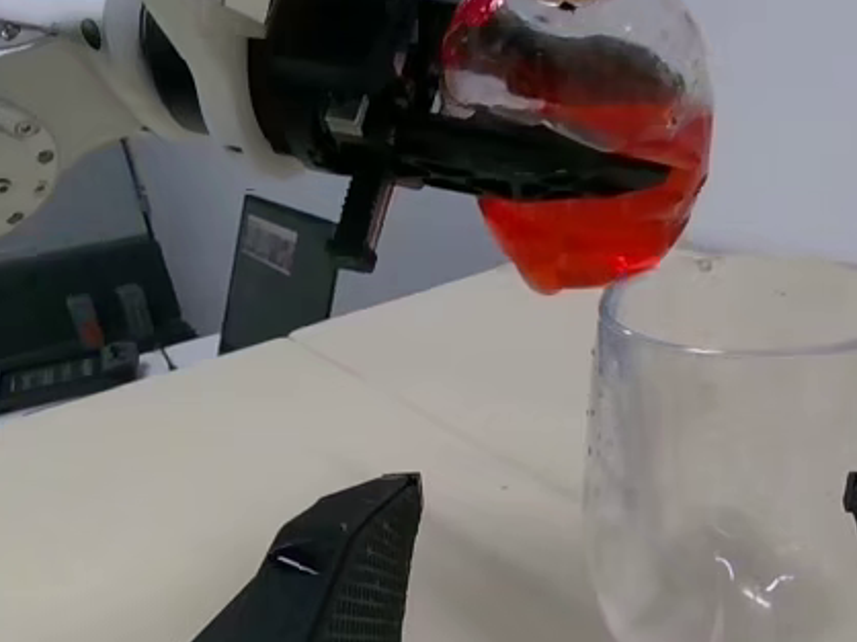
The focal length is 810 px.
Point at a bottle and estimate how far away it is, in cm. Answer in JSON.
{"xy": [573, 39], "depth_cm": 20.1}
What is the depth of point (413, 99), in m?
0.224
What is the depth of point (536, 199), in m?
0.235
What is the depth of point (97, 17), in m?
0.220
